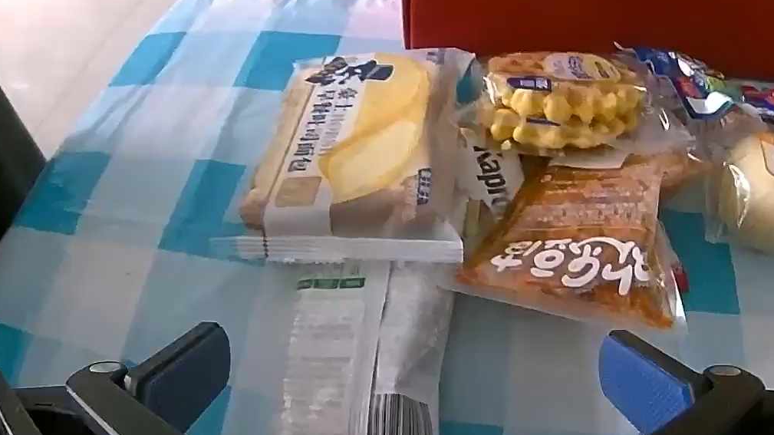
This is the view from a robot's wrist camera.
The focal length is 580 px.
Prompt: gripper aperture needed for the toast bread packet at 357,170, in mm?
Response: Approx. 86 millimeters

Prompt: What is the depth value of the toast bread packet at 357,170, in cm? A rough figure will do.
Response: Approx. 24 centimeters

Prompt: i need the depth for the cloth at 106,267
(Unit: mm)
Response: Approx. 248 millimeters

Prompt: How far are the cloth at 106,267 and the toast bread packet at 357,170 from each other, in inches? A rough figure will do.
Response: Approx. 5 inches

